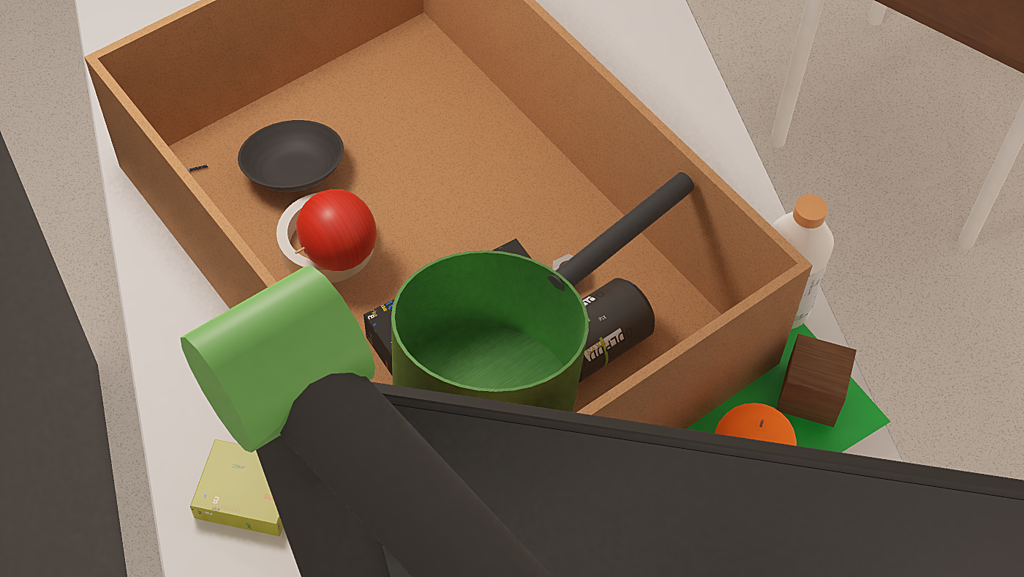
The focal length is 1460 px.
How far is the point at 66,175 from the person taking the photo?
2604 millimetres

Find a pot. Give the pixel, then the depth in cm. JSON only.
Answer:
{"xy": [507, 317], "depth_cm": 136.7}

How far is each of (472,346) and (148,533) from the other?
41.76 inches

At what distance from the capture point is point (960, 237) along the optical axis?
255.0 centimetres

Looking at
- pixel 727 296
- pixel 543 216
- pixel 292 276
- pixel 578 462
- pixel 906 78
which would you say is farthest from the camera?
pixel 906 78

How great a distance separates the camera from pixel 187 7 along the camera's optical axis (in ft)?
4.781

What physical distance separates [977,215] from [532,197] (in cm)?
120.9

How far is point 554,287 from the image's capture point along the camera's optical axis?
4.306 ft

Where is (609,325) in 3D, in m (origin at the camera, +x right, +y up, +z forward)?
(0.092, -0.035, 1.385)

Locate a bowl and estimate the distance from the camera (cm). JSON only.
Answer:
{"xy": [291, 155], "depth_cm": 156.4}

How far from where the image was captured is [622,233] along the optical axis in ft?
4.365

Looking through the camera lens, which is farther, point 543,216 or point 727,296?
point 543,216

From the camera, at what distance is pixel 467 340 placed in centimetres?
136.2

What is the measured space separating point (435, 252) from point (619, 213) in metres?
0.199

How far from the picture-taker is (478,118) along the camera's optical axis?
1.603 meters

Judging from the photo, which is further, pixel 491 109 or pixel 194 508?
pixel 491 109

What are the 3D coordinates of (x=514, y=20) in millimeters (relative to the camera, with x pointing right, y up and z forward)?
(3, 277, 1512)

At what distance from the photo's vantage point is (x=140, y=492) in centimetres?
226.5

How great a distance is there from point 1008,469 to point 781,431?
1143mm
